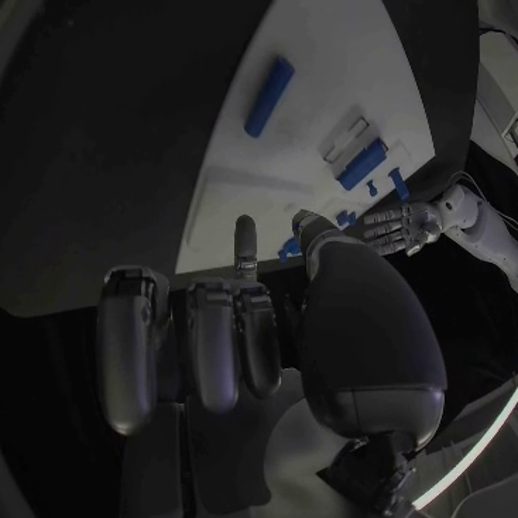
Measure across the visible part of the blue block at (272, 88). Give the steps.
Actual size ~ 4.9 cm
Edges: (249, 135), (287, 60)
Size in pixels = sqrt((287 - 249)**2 + (135 - 60)**2) = 84 px
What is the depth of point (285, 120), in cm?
14.5
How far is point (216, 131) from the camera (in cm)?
12.9
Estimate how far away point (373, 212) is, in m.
0.445
